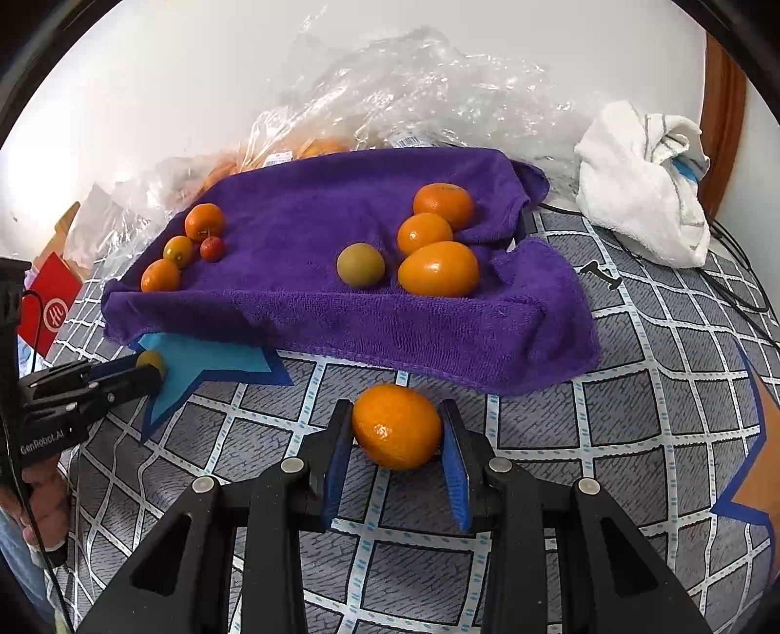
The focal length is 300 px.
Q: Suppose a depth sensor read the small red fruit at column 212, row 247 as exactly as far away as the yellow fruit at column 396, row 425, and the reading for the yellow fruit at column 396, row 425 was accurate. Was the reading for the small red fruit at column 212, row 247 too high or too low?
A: too low
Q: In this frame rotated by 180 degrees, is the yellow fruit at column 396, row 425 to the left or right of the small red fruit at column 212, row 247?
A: left
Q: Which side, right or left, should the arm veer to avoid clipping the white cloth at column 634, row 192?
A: left
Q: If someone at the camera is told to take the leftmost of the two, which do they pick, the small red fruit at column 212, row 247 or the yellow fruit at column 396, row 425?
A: the small red fruit
